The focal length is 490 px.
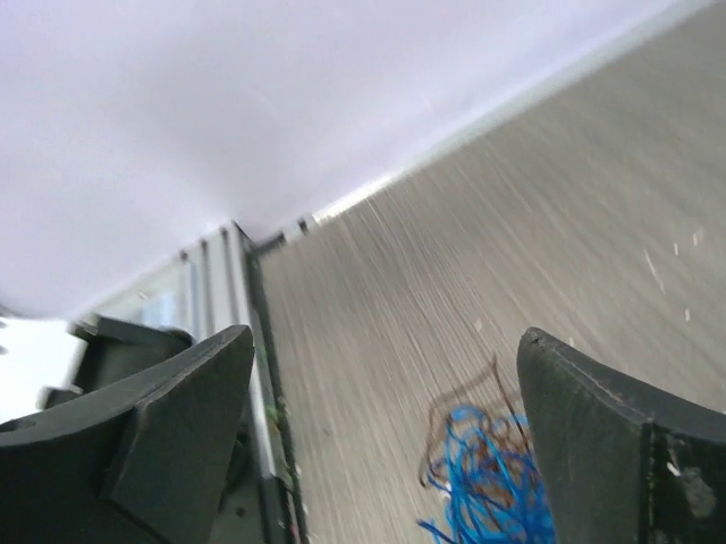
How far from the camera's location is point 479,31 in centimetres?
54.7

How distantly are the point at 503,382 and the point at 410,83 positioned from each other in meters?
0.378

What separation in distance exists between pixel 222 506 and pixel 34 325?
0.581 ft

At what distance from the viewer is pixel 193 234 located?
24.24 inches

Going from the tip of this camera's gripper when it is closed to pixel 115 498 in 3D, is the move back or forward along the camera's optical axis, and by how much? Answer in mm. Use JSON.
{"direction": "back", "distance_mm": 70}

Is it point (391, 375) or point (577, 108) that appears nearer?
point (391, 375)

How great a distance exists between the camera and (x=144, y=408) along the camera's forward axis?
0.287ft

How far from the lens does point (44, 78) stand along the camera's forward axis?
1.545 ft

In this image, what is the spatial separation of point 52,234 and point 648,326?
59.9 centimetres

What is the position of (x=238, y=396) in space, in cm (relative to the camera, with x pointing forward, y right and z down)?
(14.0, -3.5, 3.5)

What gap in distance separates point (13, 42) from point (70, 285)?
0.278m

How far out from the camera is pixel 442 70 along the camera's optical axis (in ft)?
1.856

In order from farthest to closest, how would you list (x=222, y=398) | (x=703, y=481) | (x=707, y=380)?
(x=707, y=380) > (x=222, y=398) > (x=703, y=481)

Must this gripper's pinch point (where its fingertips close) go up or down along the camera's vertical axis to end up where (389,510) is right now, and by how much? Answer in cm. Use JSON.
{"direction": "down", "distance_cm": 13.2}

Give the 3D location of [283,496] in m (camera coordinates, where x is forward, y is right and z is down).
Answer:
(0.350, -0.056, 0.160)

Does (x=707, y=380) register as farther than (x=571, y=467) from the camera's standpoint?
Yes

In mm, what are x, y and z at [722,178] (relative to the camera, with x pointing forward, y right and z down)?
(351, 270, -71)

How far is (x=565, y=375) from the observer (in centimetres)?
10.6

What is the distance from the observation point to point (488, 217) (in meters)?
0.434

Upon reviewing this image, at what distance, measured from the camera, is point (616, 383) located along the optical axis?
0.093 m

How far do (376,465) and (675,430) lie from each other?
29.0cm

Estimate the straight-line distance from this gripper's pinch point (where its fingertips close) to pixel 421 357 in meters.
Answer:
0.231

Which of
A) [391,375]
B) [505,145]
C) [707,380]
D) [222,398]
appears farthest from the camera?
[505,145]

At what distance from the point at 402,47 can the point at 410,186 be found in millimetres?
159

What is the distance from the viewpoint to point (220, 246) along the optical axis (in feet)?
1.971

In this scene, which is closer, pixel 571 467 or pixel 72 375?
pixel 571 467

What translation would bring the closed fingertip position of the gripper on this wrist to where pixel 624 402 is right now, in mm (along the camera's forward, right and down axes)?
(-65, 41, 3)
